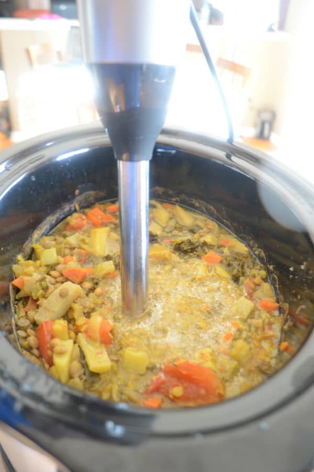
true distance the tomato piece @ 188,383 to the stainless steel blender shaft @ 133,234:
13.3 cm
